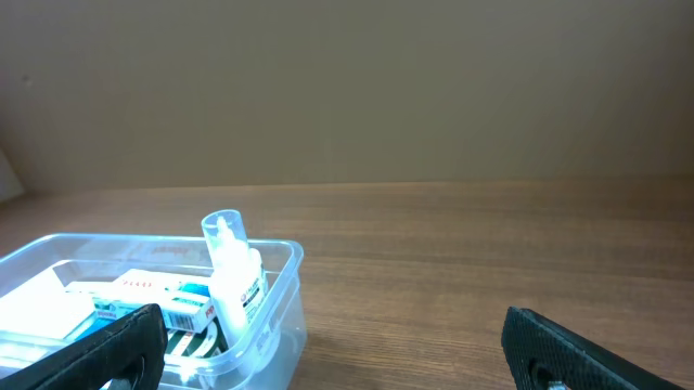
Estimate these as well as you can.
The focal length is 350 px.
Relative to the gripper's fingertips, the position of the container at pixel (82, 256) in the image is higher.
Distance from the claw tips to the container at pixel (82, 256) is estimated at 16.6 inches.
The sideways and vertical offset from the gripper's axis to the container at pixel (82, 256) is 11.7 inches left and 6.2 inches down.
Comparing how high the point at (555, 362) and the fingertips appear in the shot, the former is lower.
